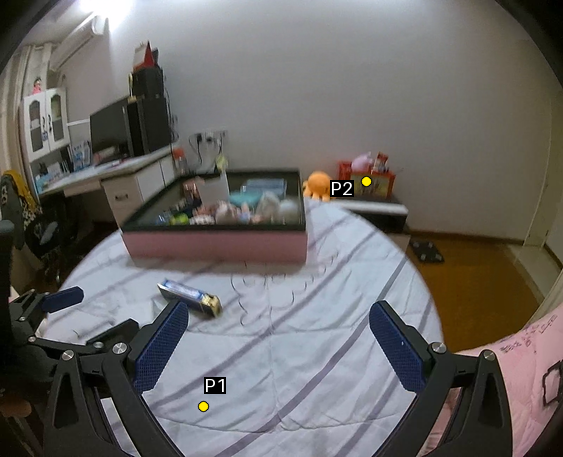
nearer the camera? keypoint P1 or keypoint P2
keypoint P1

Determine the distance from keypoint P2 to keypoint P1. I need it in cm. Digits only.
125.5

